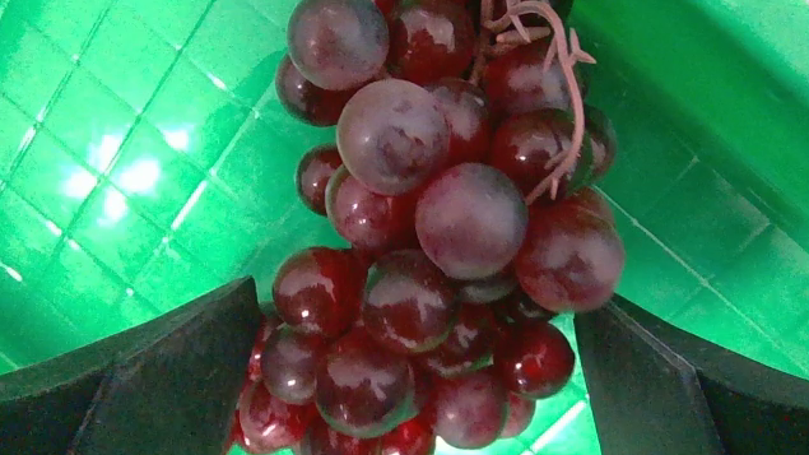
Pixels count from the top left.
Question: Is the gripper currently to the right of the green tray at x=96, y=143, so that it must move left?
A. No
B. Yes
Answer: B

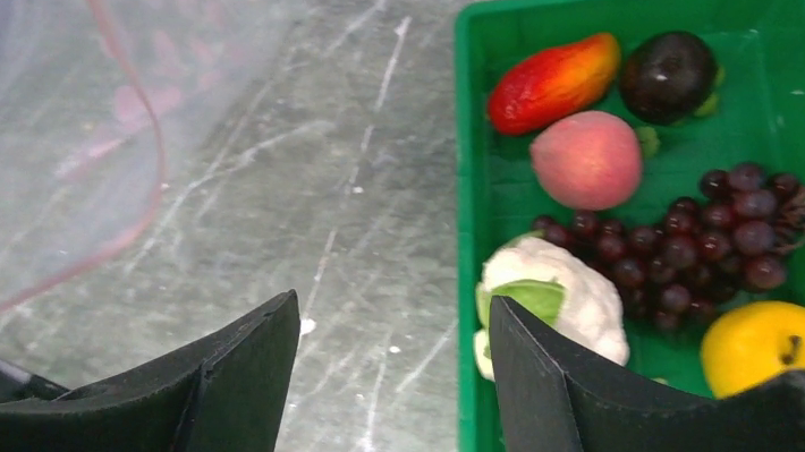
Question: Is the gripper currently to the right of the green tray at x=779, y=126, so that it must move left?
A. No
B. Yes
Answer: A

